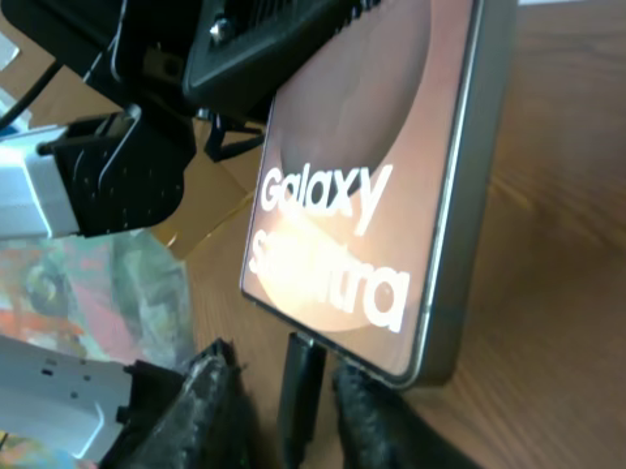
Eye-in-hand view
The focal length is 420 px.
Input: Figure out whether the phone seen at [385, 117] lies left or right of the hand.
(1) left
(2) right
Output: 2
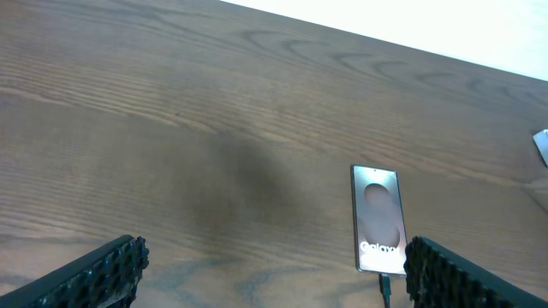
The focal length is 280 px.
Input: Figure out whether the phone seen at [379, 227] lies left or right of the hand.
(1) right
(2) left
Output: 1
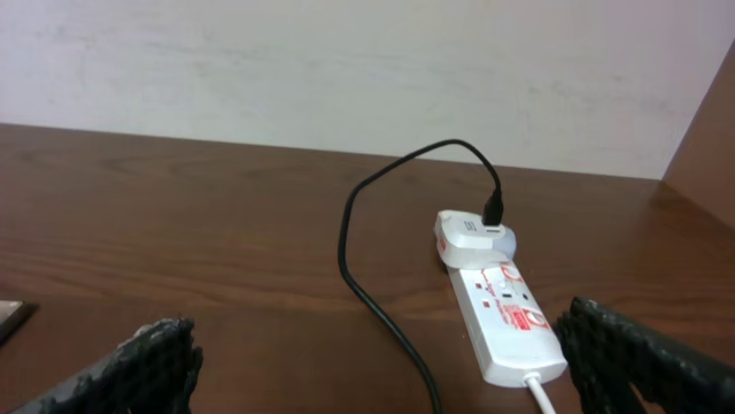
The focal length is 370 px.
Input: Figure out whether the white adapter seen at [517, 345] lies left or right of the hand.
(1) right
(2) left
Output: 1
